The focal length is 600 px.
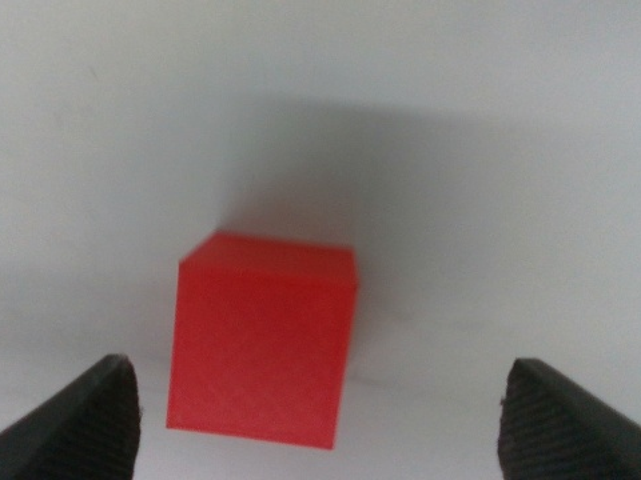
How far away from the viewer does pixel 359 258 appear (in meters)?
0.215

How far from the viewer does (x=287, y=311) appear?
0.526 feet

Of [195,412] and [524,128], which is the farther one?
[524,128]

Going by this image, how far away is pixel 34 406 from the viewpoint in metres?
0.231

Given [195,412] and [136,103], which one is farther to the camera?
[136,103]

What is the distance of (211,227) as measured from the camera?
0.211 meters

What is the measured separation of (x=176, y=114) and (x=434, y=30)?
90mm

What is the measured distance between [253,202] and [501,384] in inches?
4.39

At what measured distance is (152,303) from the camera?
0.716ft

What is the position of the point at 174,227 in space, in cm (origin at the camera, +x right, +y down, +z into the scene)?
(-5.2, -0.4, 21.1)

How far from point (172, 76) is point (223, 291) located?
84 mm

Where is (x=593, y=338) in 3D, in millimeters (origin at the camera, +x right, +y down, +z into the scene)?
(96, 35, 220)

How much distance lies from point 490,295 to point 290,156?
0.282 feet

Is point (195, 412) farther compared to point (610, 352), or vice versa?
point (610, 352)

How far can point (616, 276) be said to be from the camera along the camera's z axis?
21.6cm

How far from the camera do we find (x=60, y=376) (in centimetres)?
22.8

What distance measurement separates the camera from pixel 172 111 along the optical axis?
0.203m
